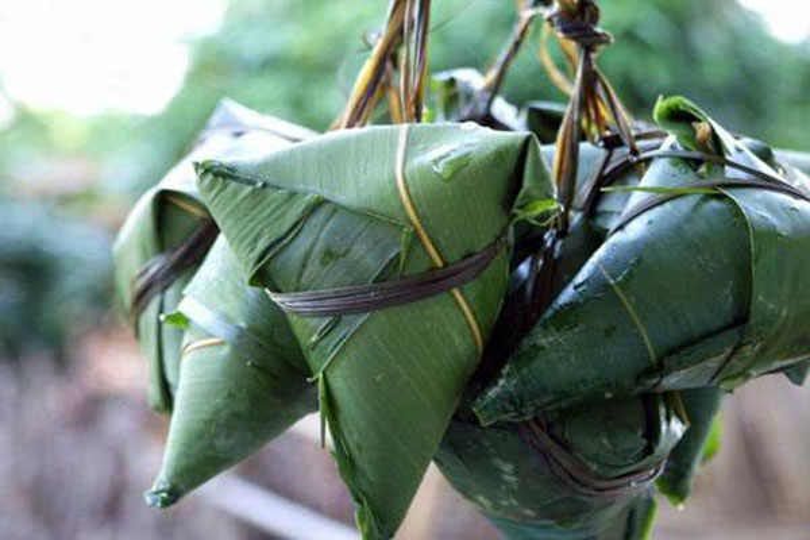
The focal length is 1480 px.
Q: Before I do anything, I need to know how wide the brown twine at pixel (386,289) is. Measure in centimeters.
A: 0.7 cm
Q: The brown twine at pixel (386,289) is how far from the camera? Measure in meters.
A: 0.416 m
